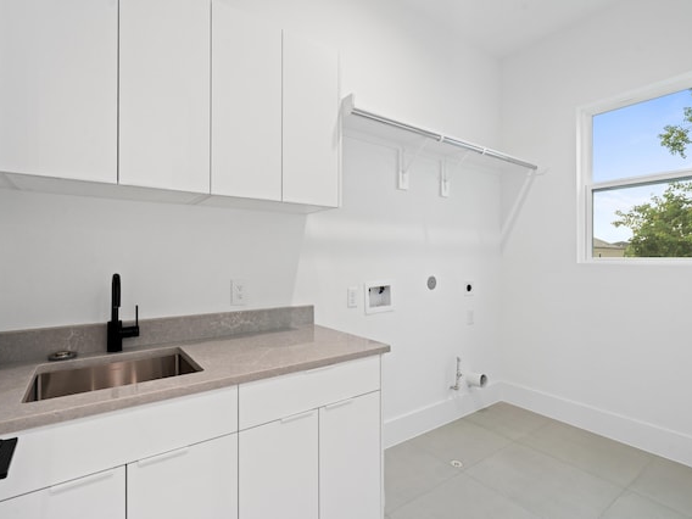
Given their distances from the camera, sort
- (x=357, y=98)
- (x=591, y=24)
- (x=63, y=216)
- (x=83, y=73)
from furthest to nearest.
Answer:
(x=591, y=24) > (x=357, y=98) > (x=63, y=216) > (x=83, y=73)

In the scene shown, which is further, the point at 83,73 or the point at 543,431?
the point at 543,431

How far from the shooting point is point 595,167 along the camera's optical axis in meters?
2.81

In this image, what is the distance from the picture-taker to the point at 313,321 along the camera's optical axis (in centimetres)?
213

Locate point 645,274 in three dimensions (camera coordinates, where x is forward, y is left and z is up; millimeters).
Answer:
(2489, -1955, -100)

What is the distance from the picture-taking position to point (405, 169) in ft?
8.27

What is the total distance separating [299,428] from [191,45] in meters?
1.48

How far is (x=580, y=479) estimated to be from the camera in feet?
6.99

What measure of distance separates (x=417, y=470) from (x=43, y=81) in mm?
2474

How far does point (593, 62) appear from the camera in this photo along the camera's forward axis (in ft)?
8.96

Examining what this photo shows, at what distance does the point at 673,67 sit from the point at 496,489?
2749mm

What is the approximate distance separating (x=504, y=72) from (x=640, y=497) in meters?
3.15

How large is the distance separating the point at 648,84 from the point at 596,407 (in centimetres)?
221

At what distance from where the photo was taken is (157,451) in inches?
42.3

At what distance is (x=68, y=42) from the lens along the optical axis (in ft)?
3.82

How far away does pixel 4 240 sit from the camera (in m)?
1.33

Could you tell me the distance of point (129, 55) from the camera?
1.26m

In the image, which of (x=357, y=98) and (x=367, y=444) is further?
(x=357, y=98)

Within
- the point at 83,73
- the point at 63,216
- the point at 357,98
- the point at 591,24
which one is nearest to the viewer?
the point at 83,73

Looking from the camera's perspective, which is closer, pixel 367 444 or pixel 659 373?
pixel 367 444

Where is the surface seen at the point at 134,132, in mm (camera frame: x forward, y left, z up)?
(1278, 736, 442)

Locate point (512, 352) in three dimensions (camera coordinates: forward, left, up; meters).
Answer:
(3.20, -1.41, -0.79)

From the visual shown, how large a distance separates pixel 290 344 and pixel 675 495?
219 cm
